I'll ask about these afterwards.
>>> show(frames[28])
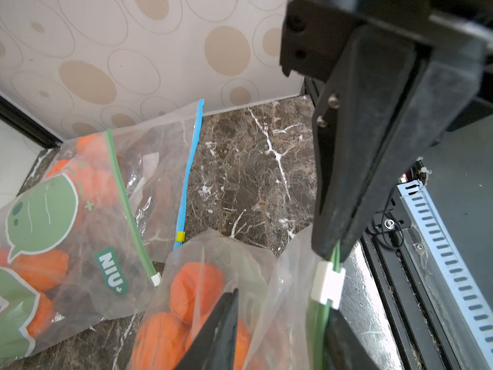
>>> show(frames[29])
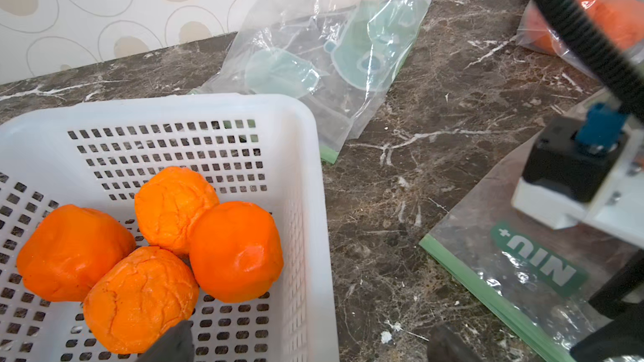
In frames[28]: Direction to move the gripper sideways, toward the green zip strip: left.
